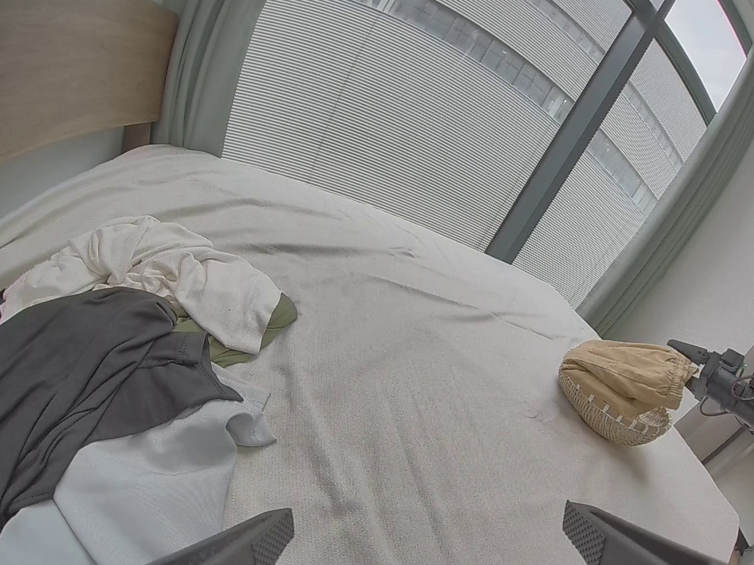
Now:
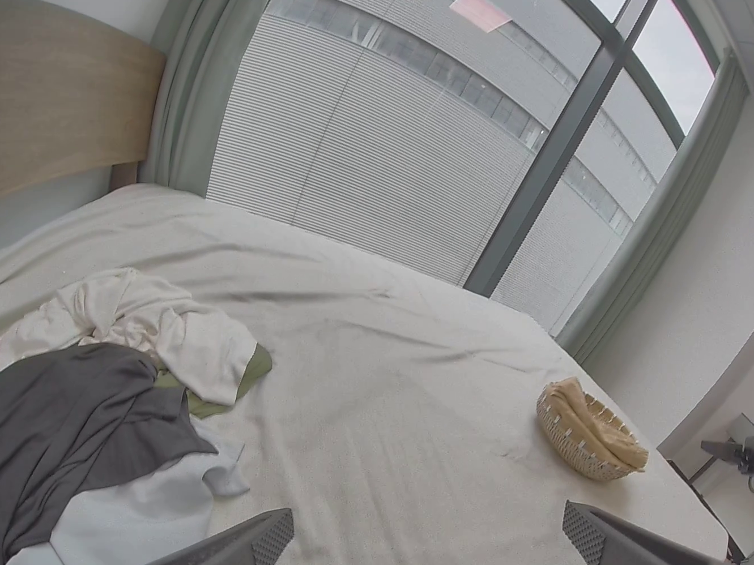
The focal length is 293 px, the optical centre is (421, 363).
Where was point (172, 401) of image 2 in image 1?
[193, 346]
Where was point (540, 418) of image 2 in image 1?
[563, 384]
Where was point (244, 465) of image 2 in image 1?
[270, 415]
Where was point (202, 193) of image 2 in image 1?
[218, 153]
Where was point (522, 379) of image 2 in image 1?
[547, 345]
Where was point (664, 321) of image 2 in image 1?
[687, 299]
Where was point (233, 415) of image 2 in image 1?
[258, 364]
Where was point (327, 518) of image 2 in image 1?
[359, 473]
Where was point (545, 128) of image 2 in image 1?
[570, 98]
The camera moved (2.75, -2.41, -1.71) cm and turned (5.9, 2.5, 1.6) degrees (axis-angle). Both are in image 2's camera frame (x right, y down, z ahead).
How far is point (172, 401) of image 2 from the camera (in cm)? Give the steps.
Same point in image 1: (193, 346)
Lens distortion: too large to triangulate
Depth ≈ 23.3 cm
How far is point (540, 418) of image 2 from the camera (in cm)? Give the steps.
Same point in image 1: (563, 384)
Lens distortion: too large to triangulate
Depth ≈ 60.7 cm
